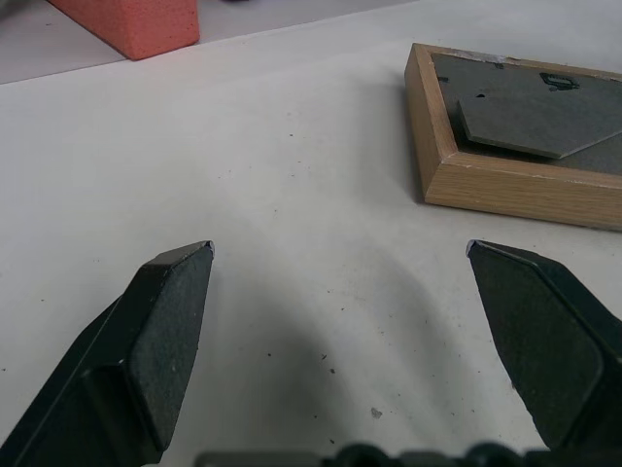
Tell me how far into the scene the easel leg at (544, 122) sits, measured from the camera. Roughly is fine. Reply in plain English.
Along the camera's viewing axis, the easel leg at (544, 122) is 16 cm out.
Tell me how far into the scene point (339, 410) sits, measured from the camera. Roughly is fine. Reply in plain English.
Along the camera's viewing axis, point (339, 410) is 10 cm out.
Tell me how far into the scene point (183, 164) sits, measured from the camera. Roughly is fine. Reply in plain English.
Along the camera's viewing axis, point (183, 164) is 16 cm out.
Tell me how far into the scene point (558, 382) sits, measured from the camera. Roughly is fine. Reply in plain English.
Along the camera's viewing axis, point (558, 382) is 7 cm out.
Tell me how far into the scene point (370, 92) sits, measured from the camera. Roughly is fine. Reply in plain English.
Along the camera's viewing axis, point (370, 92) is 22 cm out.
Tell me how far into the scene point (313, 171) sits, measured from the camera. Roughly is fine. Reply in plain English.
Along the camera's viewing axis, point (313, 171) is 17 cm out.
